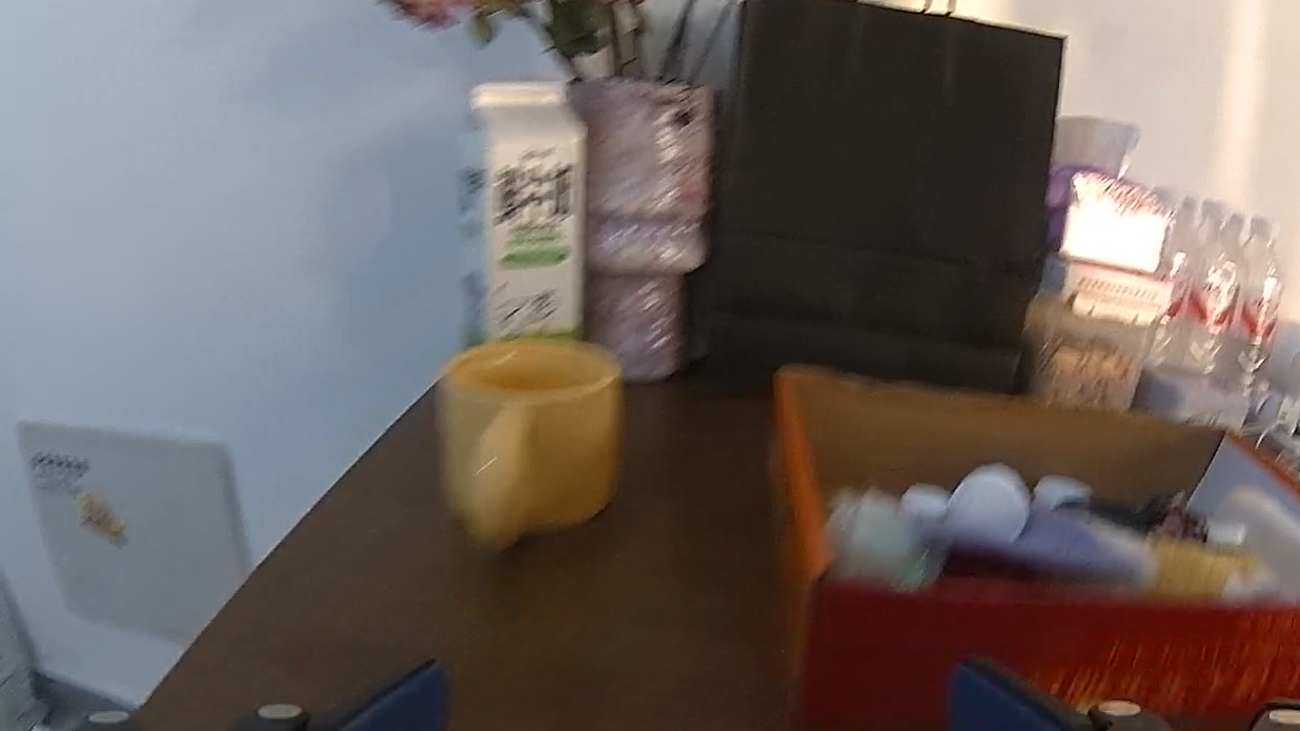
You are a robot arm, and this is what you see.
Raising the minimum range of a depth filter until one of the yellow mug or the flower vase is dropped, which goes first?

the yellow mug

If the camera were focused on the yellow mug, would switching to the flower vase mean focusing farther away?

yes

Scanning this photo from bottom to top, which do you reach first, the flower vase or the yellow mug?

the yellow mug

